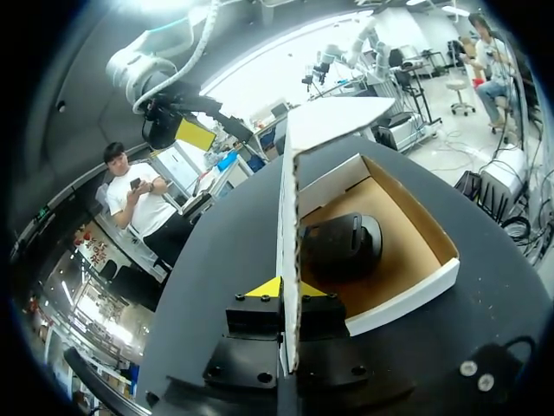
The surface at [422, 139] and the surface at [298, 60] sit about 361.0 cm from each other.
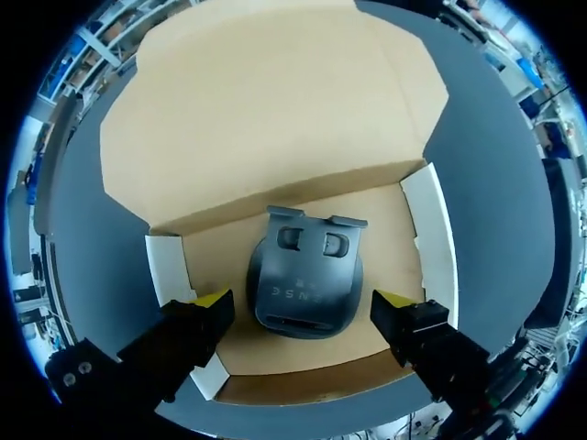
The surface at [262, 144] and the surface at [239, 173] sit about 3.1 cm from each other.
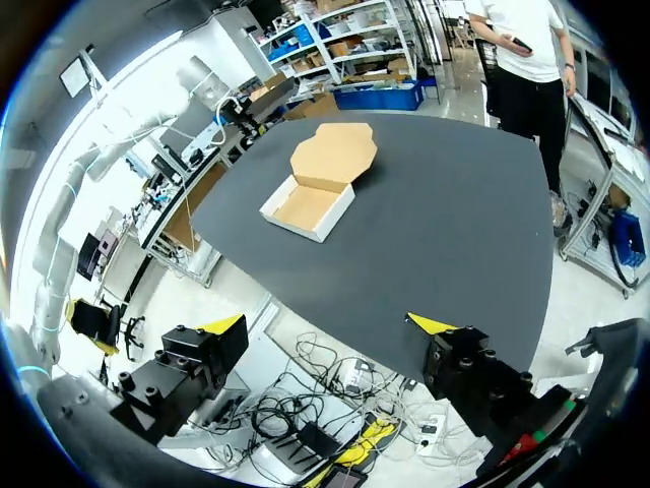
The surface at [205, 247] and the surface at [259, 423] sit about 141.3 cm from each other.
